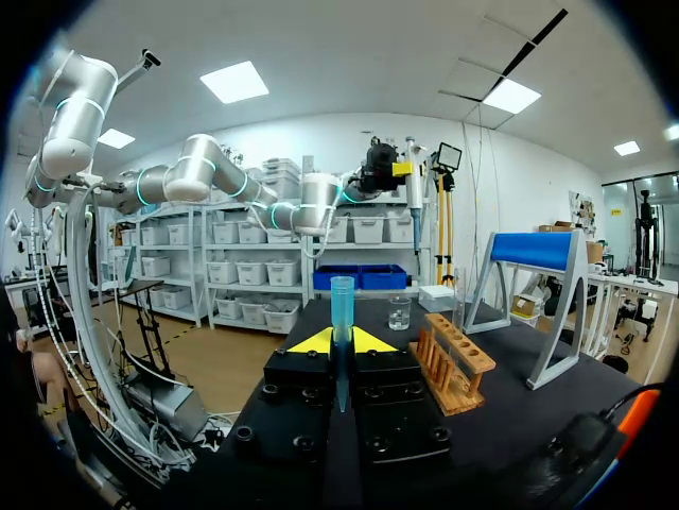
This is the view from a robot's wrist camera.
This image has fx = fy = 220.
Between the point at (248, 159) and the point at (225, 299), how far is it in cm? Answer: 176 centimetres.
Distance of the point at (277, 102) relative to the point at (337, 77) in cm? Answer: 84 centimetres.
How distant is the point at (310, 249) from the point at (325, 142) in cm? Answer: 139 centimetres.
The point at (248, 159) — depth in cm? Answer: 257 centimetres.
